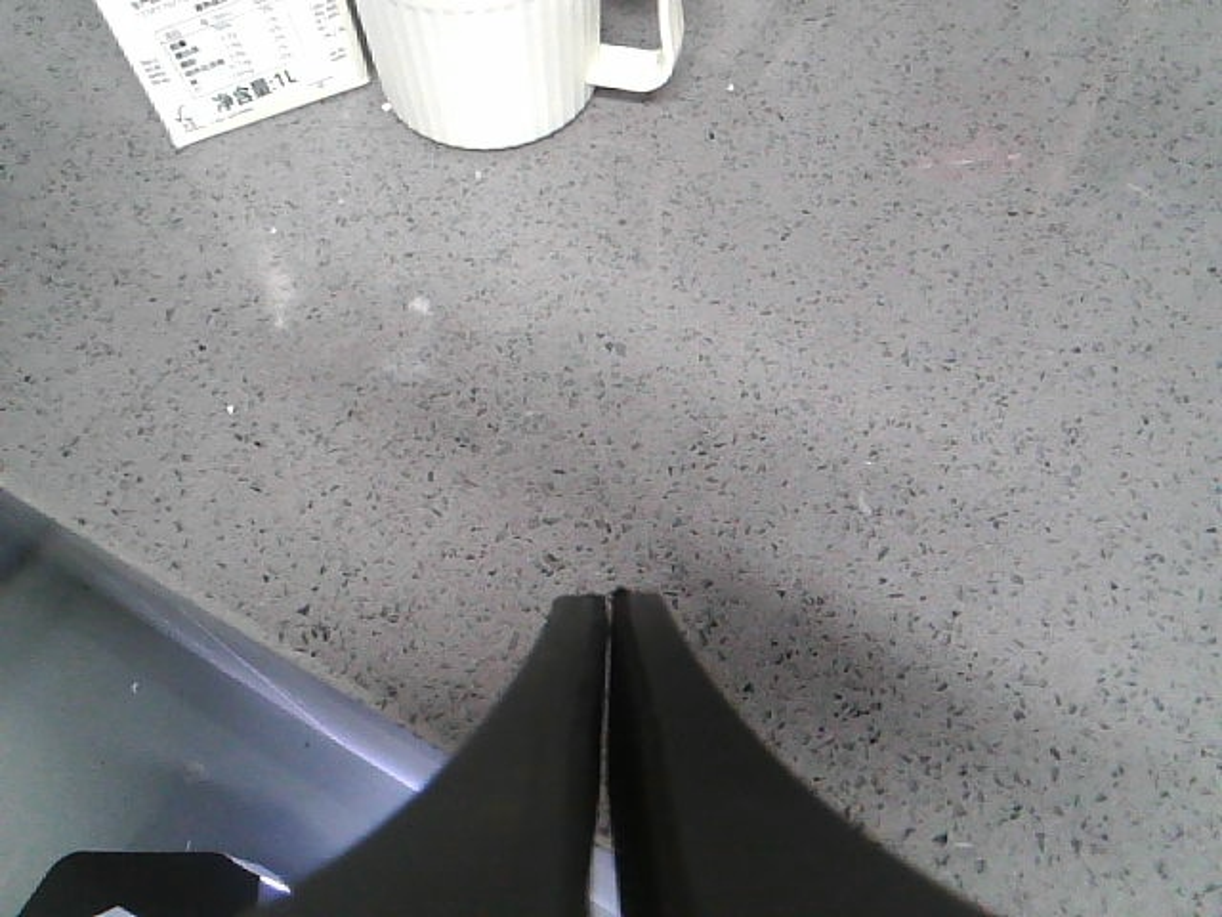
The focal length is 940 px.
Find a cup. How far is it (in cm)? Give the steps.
Location: (482, 75)
Edge pixels: (379, 74), (671, 74)
Span in the image = 671 - 379 = 292 px
True span ≈ 9.5 cm
Distance from the camera = focal length * true span / span in the image = 940 * 9.5 / 292 = 30.6 cm
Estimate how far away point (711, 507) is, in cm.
24.7
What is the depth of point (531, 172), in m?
0.31
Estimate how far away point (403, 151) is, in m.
0.32
